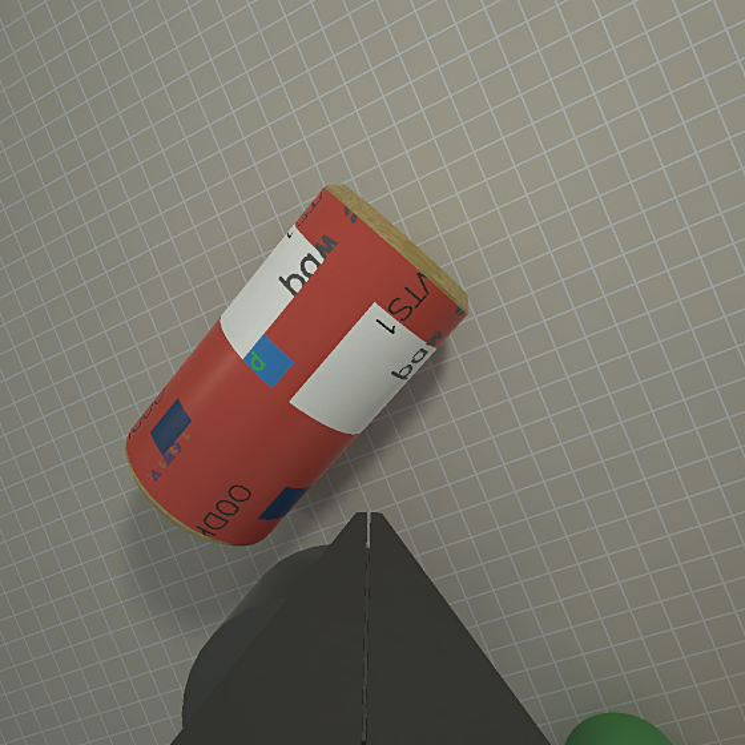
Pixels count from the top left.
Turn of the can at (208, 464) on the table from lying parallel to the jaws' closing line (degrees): 50
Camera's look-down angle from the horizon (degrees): 79
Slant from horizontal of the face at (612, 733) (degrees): 81
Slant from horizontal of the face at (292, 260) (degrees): 34
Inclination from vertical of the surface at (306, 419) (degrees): 57
